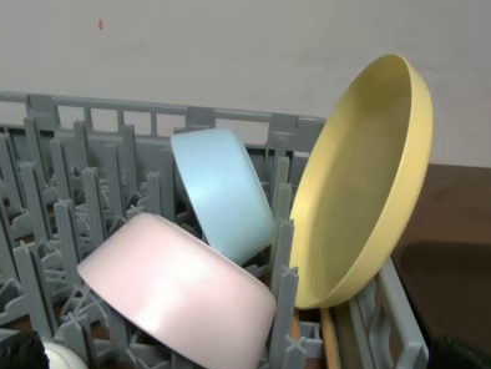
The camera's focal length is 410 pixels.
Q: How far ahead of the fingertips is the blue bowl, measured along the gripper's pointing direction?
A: around 18 cm
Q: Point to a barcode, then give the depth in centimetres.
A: not in frame
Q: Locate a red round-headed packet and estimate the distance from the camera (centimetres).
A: red round-headed packet not visible
